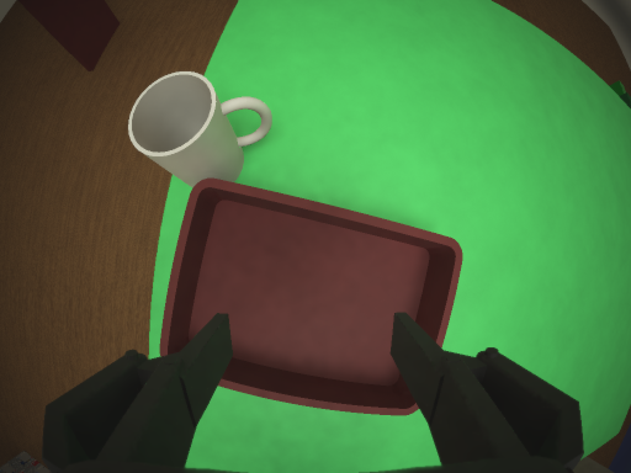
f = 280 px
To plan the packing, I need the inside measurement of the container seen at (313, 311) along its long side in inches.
9.0 in
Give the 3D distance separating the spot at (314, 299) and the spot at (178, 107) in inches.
8.7 in
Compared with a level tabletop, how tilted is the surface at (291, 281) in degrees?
0°
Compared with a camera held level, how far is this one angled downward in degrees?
84°
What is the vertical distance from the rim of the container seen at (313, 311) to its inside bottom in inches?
2.1 in
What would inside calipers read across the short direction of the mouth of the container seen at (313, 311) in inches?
6.1 in
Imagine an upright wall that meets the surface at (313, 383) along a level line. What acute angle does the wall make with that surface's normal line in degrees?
90°
